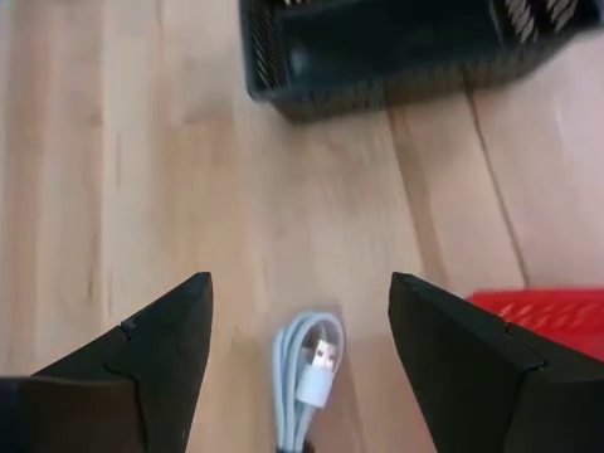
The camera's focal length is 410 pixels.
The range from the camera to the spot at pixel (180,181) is 240mm.
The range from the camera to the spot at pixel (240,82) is 253mm.
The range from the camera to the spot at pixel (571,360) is 67mm.
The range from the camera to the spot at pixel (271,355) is 207mm.
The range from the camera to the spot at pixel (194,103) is 254mm.
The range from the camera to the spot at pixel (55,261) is 237mm.
